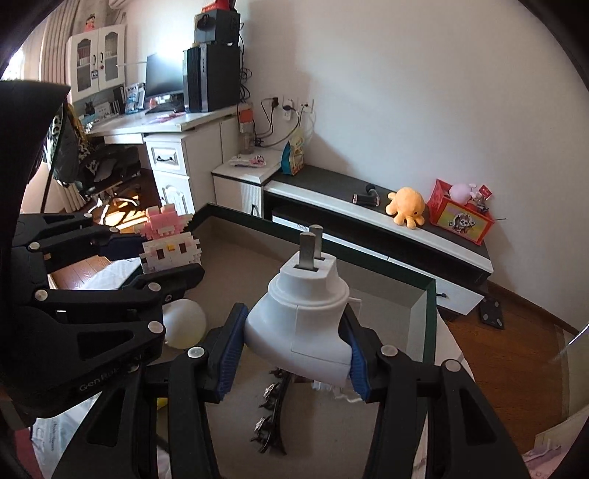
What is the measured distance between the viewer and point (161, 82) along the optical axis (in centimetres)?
100.8

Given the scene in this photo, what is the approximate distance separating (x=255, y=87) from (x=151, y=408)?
1407 mm

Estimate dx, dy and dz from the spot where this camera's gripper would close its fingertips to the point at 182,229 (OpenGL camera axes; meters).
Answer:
(-0.076, 0.052, -0.014)

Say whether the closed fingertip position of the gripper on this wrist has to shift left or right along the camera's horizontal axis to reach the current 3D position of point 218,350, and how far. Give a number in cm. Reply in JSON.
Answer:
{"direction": "left", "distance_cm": 2.7}

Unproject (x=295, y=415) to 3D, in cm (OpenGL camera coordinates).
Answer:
(0.4, -13.8, -15.6)

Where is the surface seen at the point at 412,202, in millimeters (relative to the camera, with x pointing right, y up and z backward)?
(523, 216, -860)

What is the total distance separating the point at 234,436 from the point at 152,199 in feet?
6.337

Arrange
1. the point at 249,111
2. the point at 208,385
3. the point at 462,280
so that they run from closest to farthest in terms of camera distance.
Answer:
the point at 208,385
the point at 462,280
the point at 249,111

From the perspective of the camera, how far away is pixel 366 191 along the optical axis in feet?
3.526

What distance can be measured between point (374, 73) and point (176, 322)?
1208 mm

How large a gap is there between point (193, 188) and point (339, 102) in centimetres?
84.5

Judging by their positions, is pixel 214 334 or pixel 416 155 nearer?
pixel 214 334

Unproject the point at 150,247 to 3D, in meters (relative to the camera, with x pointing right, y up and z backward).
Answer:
(-0.087, 0.003, -0.121)

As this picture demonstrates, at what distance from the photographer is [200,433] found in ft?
0.130

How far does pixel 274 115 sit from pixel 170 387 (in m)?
1.326

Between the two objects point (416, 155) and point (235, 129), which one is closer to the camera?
point (416, 155)

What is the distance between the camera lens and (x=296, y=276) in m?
0.085

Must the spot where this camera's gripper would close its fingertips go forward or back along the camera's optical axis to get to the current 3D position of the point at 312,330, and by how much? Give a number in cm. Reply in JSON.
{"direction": "back", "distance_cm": 4.4}

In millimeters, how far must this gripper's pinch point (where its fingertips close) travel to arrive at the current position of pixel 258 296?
119

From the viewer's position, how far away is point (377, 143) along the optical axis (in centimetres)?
101.2

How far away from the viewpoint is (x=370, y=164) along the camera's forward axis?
3.615 feet

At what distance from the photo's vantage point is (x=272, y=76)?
0.964 meters

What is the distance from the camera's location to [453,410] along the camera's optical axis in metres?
0.042

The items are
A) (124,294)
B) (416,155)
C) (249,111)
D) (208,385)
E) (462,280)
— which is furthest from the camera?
(249,111)

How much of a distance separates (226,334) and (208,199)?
46.45 inches

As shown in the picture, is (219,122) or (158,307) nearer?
(158,307)

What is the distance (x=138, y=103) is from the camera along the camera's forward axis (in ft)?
4.251
